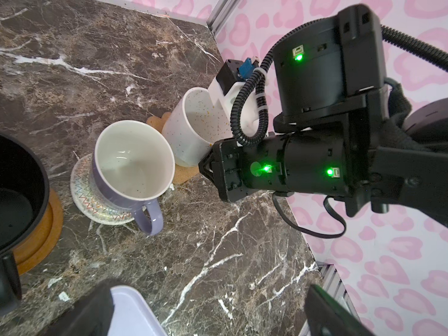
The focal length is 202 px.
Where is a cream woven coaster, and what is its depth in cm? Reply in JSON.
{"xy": [83, 187], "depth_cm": 26.0}
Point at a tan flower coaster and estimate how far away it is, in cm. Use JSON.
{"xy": [185, 175], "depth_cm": 35.7}
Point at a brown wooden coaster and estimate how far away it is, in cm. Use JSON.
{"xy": [45, 231], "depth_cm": 22.4}
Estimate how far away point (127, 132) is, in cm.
24.0
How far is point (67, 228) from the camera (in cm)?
24.3
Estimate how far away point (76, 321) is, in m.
0.071
